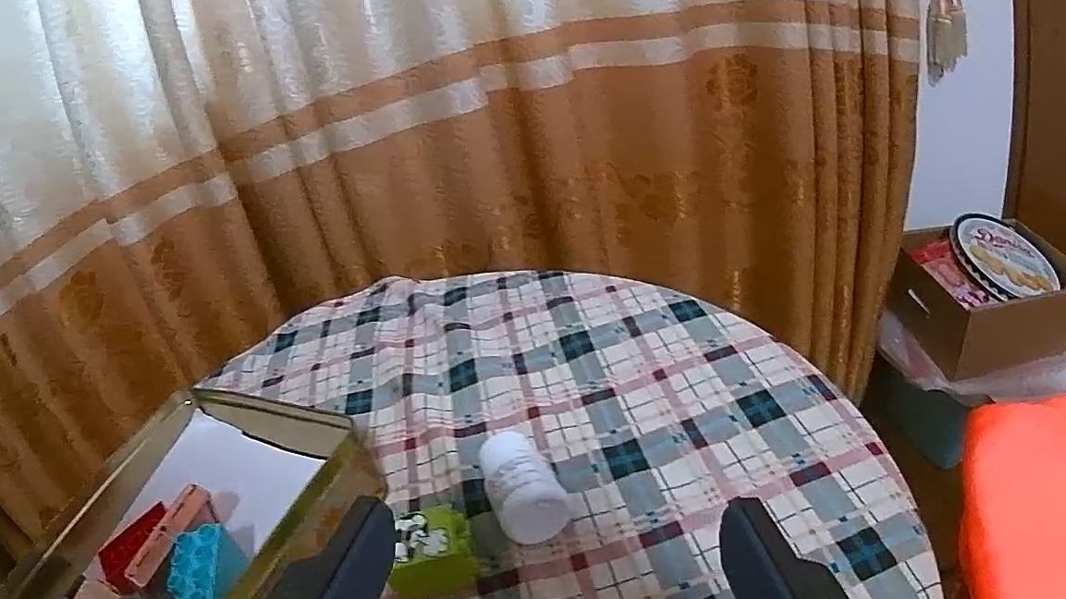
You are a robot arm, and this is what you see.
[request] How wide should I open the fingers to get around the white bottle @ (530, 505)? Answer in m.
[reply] Something like 0.033 m.
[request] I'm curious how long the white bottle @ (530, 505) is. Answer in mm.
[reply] Looks like 60 mm.
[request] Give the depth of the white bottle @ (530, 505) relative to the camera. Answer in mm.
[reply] About 257 mm from the camera.
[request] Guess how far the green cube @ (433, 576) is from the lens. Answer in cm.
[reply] Close to 24.7 cm.
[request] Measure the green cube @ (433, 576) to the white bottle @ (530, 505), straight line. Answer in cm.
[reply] Roughly 5.7 cm.
